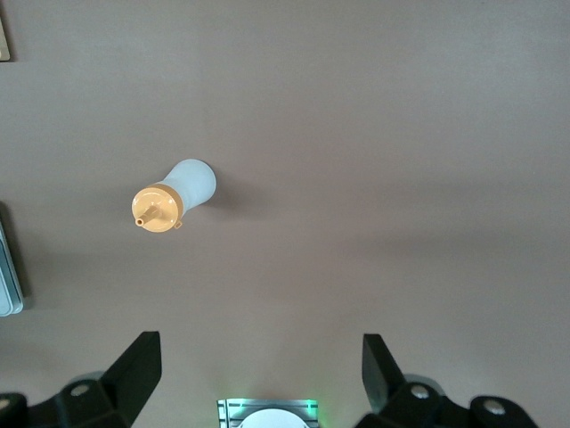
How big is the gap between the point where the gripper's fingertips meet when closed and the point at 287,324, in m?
0.472

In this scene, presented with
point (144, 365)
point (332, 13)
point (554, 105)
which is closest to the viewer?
point (144, 365)

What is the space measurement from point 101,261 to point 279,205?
0.321 meters

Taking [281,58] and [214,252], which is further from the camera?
[214,252]

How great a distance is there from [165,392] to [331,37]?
2.279ft

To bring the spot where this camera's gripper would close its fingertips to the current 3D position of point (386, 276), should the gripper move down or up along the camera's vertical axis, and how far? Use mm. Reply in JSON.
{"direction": "down", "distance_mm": 44}

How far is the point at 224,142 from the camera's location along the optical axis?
1.703 feet

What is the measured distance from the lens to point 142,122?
1.683ft

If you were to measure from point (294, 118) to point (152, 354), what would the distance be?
0.420 meters

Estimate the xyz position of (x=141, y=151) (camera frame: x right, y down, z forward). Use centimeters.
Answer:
(-22.4, -9.9, 52.6)

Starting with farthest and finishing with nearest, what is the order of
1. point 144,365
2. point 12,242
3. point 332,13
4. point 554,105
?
point 12,242, point 554,105, point 332,13, point 144,365

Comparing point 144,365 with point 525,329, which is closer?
point 144,365

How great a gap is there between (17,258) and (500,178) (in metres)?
0.806

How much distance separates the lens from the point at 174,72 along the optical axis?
0.490 meters

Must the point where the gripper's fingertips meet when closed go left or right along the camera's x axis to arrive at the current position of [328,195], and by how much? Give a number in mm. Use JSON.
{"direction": "right", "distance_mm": 75}

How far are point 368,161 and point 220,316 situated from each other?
36.7 centimetres

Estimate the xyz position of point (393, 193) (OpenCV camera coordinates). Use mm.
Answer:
(166, -34, 538)

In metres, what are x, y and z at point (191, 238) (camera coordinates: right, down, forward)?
(-0.159, 0.038, 0.569)

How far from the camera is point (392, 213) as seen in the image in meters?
0.548

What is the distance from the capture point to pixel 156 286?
1.964 ft

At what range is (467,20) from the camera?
1.516 ft

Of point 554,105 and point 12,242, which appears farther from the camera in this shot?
point 12,242

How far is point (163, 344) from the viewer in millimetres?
636

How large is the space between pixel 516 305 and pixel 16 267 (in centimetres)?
87.2

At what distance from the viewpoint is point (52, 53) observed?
48.7cm

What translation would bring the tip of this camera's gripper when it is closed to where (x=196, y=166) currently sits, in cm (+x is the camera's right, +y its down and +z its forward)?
(-12.3, -13.2, 34.3)

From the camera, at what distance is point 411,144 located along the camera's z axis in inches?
20.25
